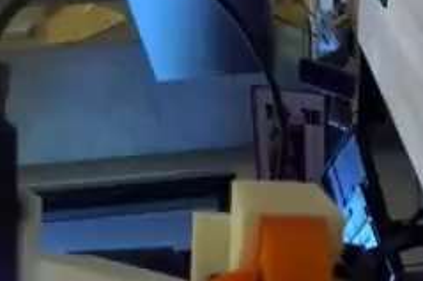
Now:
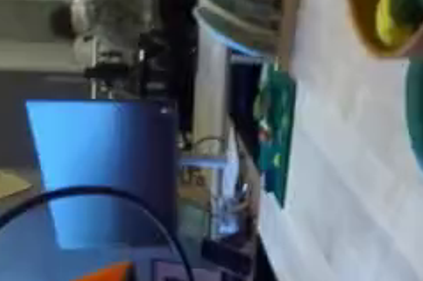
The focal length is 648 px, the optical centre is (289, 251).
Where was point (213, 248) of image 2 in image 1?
[313, 69]
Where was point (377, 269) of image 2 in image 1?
out of view
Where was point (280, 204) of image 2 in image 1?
[382, 1]
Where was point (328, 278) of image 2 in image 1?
out of view
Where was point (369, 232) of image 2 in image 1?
out of view
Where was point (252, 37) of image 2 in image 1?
out of view
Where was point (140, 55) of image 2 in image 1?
out of view
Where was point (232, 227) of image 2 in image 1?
[333, 43]
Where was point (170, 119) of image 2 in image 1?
out of view
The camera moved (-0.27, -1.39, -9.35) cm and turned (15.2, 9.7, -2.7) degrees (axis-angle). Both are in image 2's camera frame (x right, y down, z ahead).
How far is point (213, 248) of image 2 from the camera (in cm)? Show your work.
Match in image 1: (313, 69)
Lens distortion: small
With the camera's turn undone = (313, 69) rotated by (-15.2, -9.7, 2.7) degrees = (208, 244)
Parallax in x = 208 − 213 = -5 px, too small to triangulate
Depth by eye ≈ 164.0 cm
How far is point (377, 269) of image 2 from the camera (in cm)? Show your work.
Match in image 1: out of view, so can't triangulate
Depth by eye ≈ 51.3 cm
